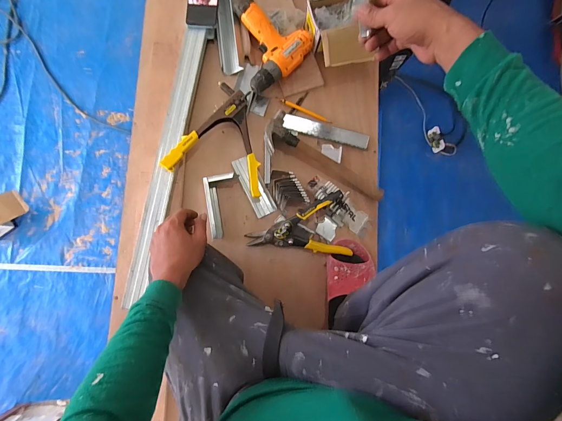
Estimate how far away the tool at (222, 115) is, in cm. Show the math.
Edges: (251, 91), (252, 197)
Real size parallel to the image plane ≈ 24.7 cm
Size in the image = sqrt((252 - 251)^2 + (197 - 91)^2) = 106 px
Focal length ≈ 300 px
Depth = focal length * real size / size in the image = 300 * 24.7 / 106 = 69.9 cm
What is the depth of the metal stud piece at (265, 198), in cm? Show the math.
Edges: (239, 158), (268, 215)
Real size parallel to the image plane ≈ 15.3 cm
Size in the image = sqrt((268 - 239)^2 + (215 - 158)^2) = 64 px
Depth = focal length * real size / size in the image = 300 * 15.3 / 64 = 71.7 cm
